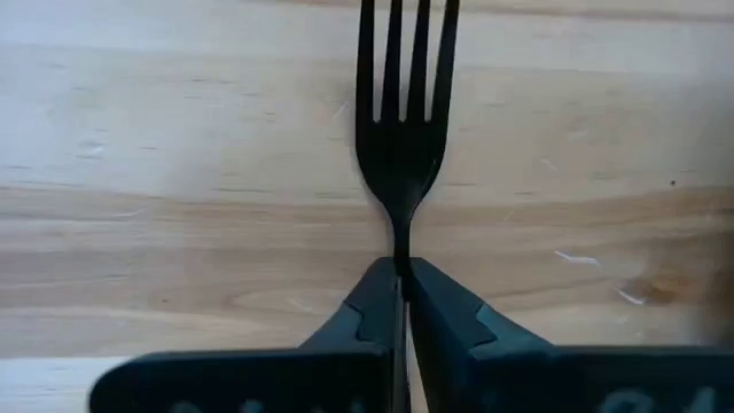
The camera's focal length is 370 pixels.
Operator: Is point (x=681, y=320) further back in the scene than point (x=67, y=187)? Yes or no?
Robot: Yes.
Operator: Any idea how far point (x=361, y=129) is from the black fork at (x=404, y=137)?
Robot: Approximately 0.4 in.
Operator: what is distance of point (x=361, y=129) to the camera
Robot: Roughly 3.7 in.
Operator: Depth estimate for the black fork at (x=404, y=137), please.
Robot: Maybe 3.7 in.
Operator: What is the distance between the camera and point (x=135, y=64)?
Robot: 3.5 in or so.
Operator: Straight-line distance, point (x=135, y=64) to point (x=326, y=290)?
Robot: It's about 2.9 in.
